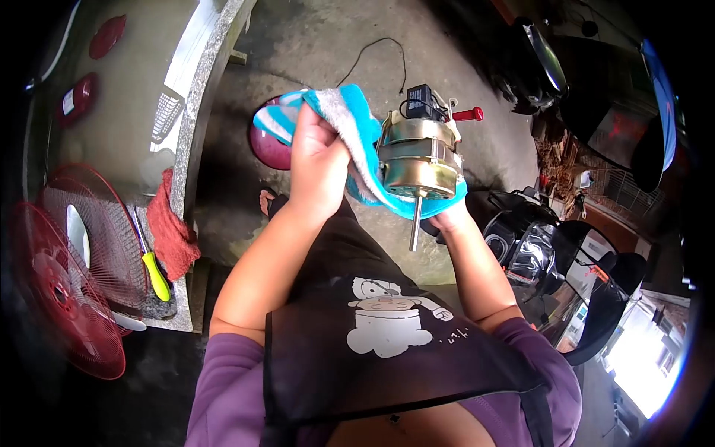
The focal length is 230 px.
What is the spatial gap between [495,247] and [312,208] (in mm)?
1398

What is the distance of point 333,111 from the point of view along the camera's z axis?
188mm

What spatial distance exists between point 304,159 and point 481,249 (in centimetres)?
29.0

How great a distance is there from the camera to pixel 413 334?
0.22 m

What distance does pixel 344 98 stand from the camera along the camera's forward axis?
18.8cm

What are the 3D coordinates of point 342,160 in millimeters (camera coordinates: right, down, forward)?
(-5, -64, 207)

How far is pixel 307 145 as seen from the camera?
20.8 cm

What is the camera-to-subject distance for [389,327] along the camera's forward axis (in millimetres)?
226

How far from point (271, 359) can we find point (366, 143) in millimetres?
219

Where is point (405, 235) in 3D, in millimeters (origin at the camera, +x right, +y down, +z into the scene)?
(443, 45, 1754)

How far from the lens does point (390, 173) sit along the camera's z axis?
22.8cm

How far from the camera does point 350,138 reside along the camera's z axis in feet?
0.63

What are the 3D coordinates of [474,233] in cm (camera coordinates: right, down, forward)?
(19.3, 0.5, 31.6)

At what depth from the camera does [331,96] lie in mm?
193

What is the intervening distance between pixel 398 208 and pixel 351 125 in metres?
0.12

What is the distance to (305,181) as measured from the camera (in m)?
0.21

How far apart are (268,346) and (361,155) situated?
8.00 inches

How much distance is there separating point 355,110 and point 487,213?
55.63 inches
